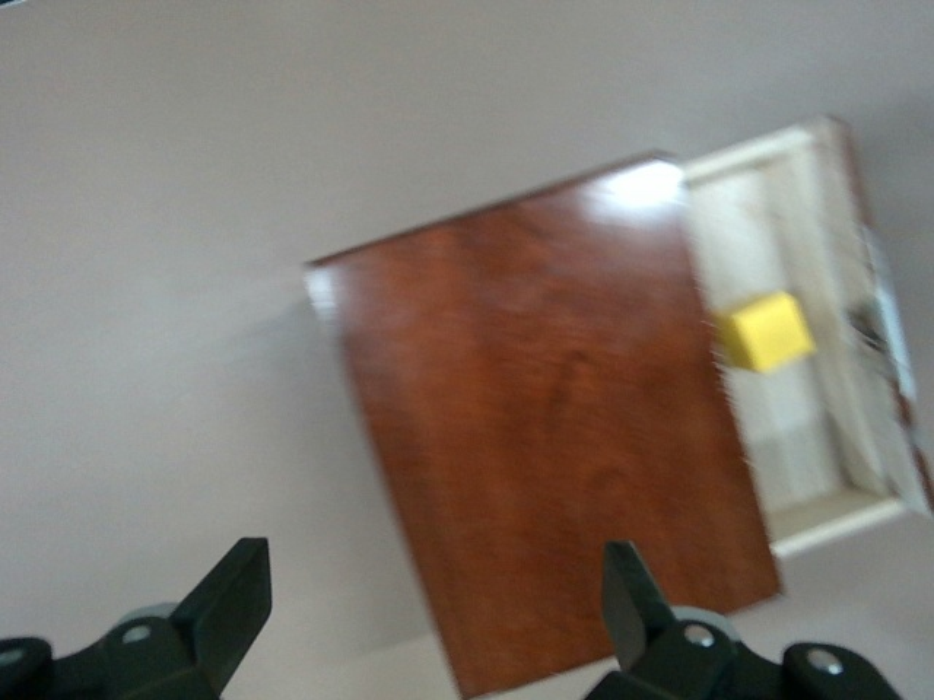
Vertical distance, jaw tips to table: 0.449 meters
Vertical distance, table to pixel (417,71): 0.000 meters
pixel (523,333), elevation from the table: 0.214 meters
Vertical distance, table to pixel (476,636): 0.212 meters
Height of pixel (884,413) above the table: 0.173 meters
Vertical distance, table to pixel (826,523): 0.154 meters
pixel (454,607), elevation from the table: 0.212 meters
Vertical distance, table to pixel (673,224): 0.215 meters
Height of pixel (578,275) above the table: 0.214 meters
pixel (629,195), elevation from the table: 0.214 meters
